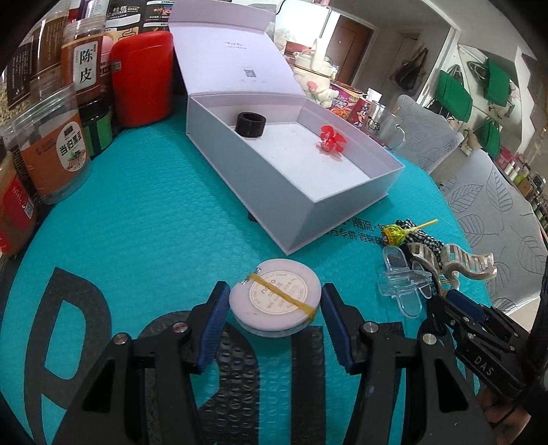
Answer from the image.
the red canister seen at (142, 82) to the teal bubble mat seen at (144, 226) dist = 22.2 centimetres
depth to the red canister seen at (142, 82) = 19.5 centimetres
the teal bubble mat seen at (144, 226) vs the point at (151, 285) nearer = The point at (151, 285)
